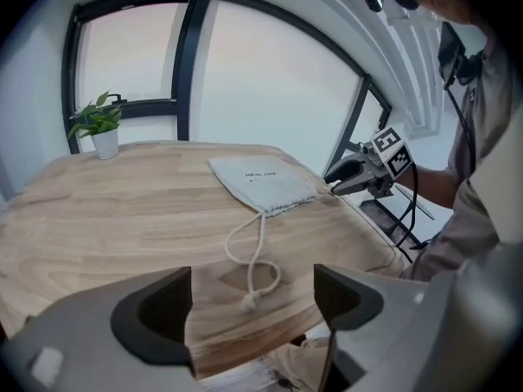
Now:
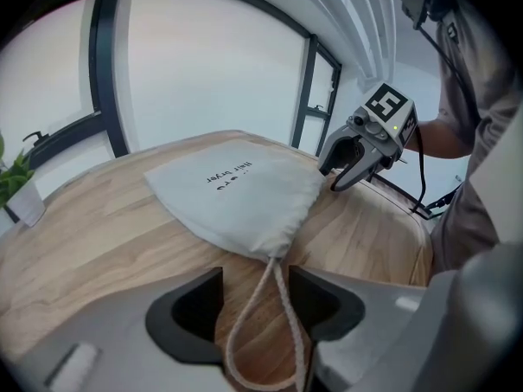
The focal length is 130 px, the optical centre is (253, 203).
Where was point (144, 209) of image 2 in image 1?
[206, 177]
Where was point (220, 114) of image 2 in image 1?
[269, 131]
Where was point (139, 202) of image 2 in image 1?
[203, 172]
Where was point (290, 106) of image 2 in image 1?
[333, 138]
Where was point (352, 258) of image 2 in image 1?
[311, 237]
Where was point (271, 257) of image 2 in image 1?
[263, 208]
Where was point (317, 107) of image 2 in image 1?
[359, 144]
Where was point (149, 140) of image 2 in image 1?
[207, 135]
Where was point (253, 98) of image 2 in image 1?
[300, 123]
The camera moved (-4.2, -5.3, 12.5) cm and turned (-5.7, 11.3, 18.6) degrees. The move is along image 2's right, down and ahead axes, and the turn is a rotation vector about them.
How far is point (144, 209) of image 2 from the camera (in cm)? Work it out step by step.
Match in image 1: (206, 177)
Lens distortion: too large to triangulate
Depth by eye ~ 15.5 cm
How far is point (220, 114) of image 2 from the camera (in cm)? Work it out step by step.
Match in image 1: (269, 131)
Lens distortion: too large to triangulate
Depth by eye ~ 81.2 cm
